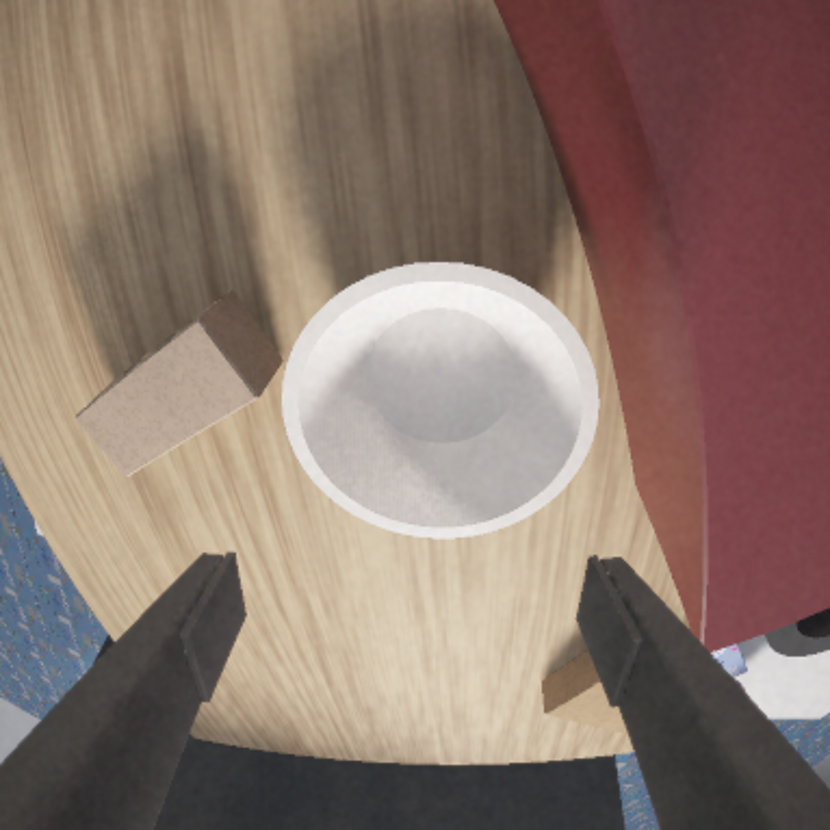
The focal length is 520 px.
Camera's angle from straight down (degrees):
31
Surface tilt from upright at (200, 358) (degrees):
90
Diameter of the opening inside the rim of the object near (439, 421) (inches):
3
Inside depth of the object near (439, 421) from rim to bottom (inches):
1
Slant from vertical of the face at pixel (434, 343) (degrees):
90
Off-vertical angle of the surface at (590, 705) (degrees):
90
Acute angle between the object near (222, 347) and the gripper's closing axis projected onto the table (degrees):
31
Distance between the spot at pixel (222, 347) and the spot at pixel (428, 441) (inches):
3
